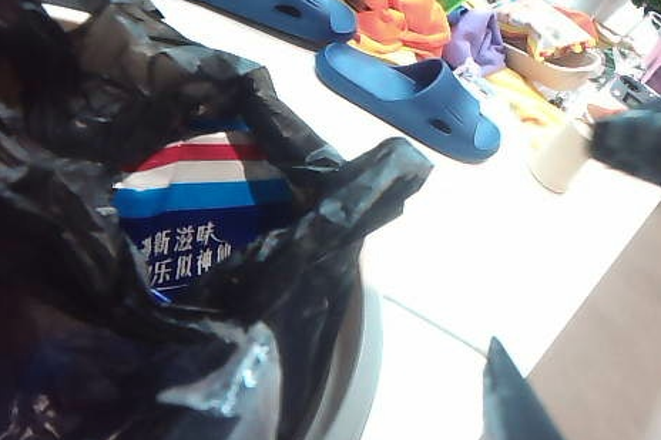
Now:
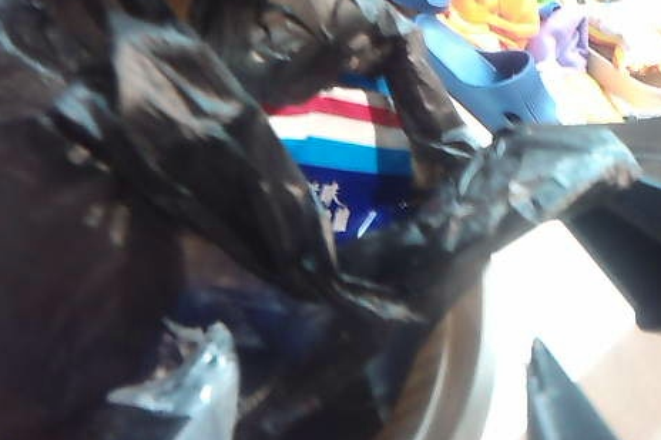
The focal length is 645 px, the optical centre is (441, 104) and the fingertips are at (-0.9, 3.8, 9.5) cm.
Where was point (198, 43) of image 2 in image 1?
out of view
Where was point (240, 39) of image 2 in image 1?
[60, 110]
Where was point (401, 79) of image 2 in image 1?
[254, 114]
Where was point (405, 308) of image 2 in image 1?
[230, 323]
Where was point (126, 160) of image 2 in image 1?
out of view
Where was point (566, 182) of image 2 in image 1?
[372, 185]
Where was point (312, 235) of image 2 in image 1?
[126, 273]
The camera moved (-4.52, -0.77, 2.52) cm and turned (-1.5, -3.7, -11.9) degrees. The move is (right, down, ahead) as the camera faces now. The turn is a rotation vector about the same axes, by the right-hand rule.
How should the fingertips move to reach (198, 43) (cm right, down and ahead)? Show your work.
In image 1: out of view, so can't triangulate
Depth ≈ 12.2 cm
Right of the camera = (x − centre x) × depth / focal length = (198 − 441) × 12.2 / 645 = -4.6 cm
Down from the camera = (y − centre y) × depth / focal length = (43 − 104) × 12.2 / 645 = -1.2 cm
Offset = (right, down, depth) − fingertips = (-4.6, -1.2, 12.2) − (-0.9, 3.8, 9.5) = (-3.7, -5.0, 2.7) cm
Between the fingers? no
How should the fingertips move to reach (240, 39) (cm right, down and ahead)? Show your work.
In image 1: (60, 110)
Lens distortion: small
Corrected for the turn = (60, 110) rotated by (1.5, 3.7, 11.9) degrees = (122, 21)
Parallax in x = 122 − 240 = -118 px
Pixels from centre = 122 − 441 = -319 px
Depth = (focal length × move right − pixels from centre × move ahead) / parallax = (645 × (-4.52) − (-319) × 2.52) / (-118) = (-2915.4 − (-803.88)) / (-118) = -2111.52 / (-118) = 17.9 cm
Right of the camera = (x − centre x) × depth / focal length = (240 − 441) × 17.9 / 645 = -5.6 cm
Down from the camera = (y − centre y) × depth / focal length = (39 − 104) × 17.9 / 645 = -1.8 cm
Offset = (right, down, depth) − fingertips = (-5.6, -1.8, 17.9) − (-0.9, 3.8, 9.5) = (-4.7, -5.6, 8.4) cm
Between the fingers? no
